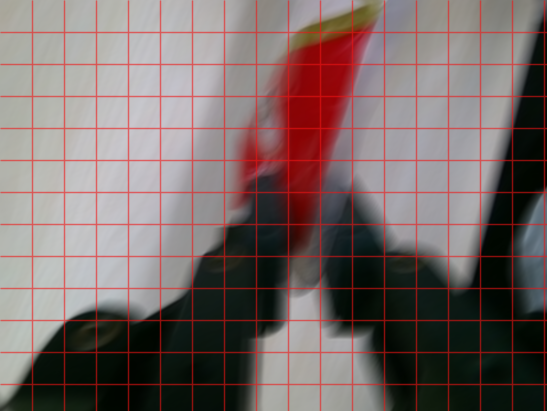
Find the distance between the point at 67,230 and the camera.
0.279 metres
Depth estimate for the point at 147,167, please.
0.286 metres
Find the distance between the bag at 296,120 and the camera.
0.098 metres
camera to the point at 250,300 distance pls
0.065 metres
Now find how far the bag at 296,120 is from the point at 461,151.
0.238 metres
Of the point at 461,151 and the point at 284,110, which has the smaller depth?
the point at 284,110
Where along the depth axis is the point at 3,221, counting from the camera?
0.280 metres
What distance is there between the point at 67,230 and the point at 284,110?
0.241 metres
